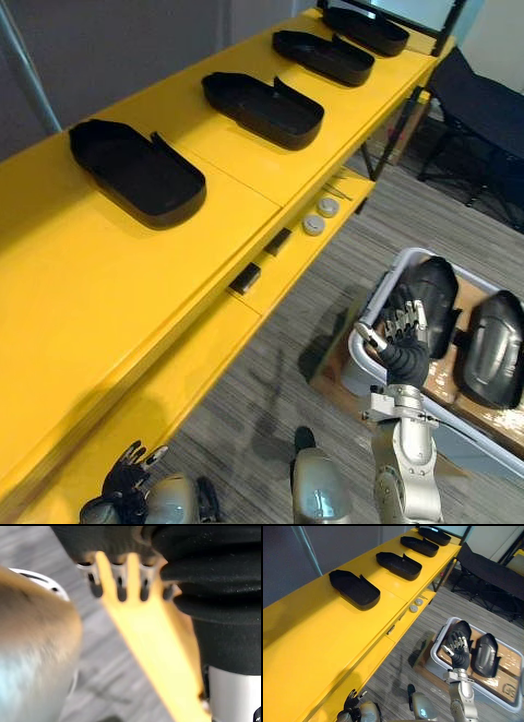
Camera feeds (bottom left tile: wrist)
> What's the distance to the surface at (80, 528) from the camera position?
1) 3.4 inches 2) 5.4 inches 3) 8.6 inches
1
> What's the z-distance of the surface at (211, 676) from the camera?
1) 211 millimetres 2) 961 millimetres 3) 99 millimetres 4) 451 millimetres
3
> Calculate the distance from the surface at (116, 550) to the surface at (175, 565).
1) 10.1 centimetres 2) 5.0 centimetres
2
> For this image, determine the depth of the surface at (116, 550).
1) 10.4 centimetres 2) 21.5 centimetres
1
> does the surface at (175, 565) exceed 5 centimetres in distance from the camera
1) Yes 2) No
1
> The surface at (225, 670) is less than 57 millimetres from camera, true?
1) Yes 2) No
2
